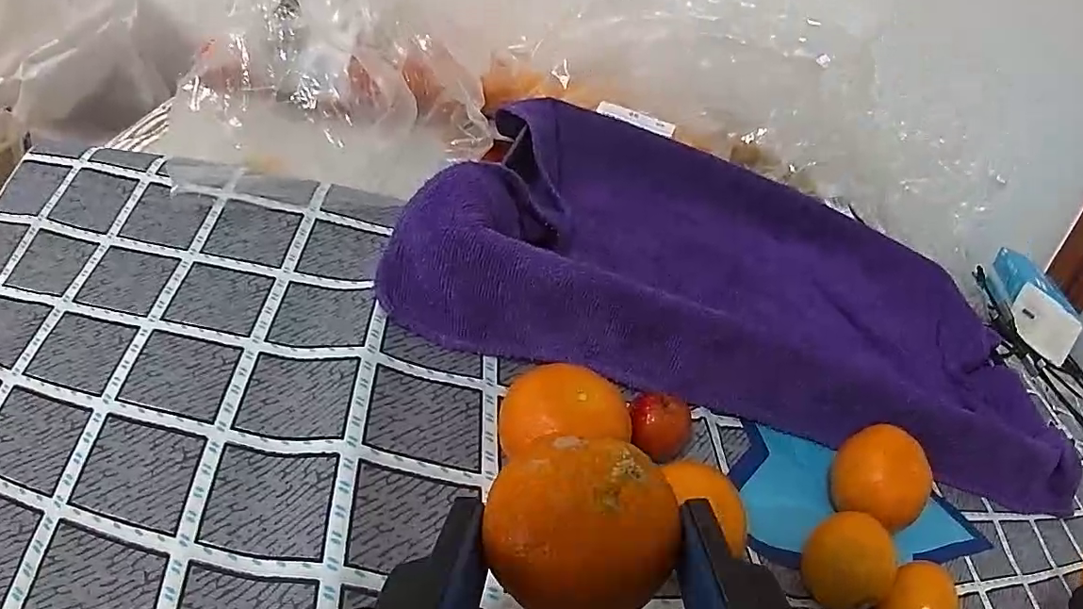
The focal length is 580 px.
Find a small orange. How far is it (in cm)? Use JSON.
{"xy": [561, 398], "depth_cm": 16.6}
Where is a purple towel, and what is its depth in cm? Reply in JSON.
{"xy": [618, 250], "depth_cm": 28.7}
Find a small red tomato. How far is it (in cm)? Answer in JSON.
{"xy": [661, 419], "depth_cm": 18.8}
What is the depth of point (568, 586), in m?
0.097
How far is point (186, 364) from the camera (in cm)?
15.7
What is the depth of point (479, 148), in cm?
26.3
